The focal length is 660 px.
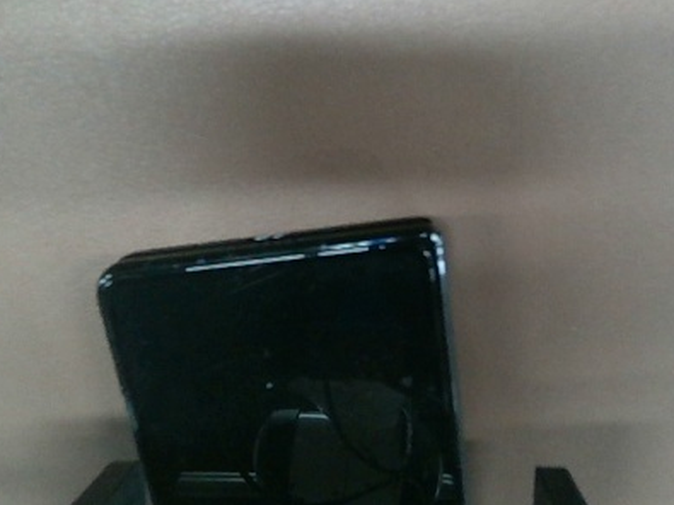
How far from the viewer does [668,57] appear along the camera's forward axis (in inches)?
4.94

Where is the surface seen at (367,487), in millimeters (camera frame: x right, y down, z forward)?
(7, 52, 147)

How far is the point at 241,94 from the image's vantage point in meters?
0.13

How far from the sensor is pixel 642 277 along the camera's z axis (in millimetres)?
140

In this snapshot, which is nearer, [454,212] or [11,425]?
[454,212]

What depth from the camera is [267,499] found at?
0.15m

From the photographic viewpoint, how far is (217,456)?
0.15 metres

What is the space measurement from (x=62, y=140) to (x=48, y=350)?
0.05 meters

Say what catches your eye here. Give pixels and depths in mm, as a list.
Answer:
- phone (285, 377): 141 mm

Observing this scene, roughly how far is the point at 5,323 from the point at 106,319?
0.03 m

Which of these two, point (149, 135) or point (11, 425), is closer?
point (149, 135)

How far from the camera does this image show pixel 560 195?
135mm

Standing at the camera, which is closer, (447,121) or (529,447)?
(447,121)

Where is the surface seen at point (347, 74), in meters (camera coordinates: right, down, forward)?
(0.002, -0.035, 0.130)

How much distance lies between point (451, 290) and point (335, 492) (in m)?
0.05

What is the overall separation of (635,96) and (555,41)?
0.066 ft

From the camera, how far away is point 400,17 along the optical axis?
0.414ft

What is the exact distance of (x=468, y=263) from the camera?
0.463 feet
